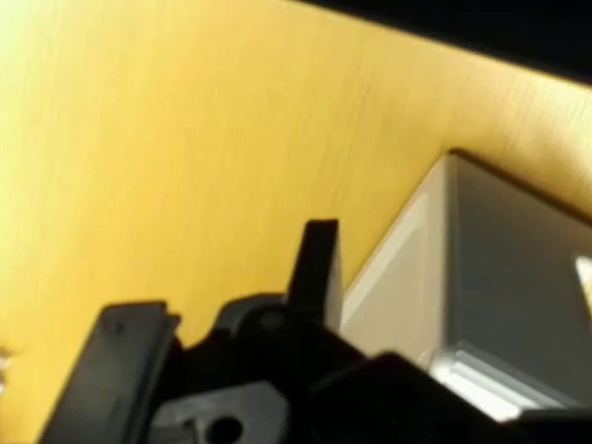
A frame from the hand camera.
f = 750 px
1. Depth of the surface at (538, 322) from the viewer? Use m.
0.349 metres.
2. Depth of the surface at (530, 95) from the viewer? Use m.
0.464 metres.
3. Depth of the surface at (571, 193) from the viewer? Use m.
0.490 metres.
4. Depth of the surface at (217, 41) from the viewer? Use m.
0.490 metres.
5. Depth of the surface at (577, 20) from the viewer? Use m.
0.976 metres.
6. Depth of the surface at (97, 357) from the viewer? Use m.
0.110 metres.
